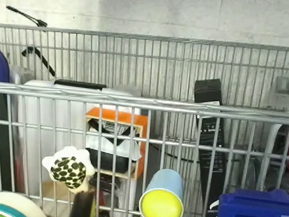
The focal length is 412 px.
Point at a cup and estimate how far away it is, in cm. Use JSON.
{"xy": [163, 196], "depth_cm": 43.9}
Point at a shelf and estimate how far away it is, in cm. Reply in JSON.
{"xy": [169, 106], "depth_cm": 48.4}
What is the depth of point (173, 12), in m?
1.10
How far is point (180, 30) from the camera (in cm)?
111.3
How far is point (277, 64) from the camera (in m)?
1.06
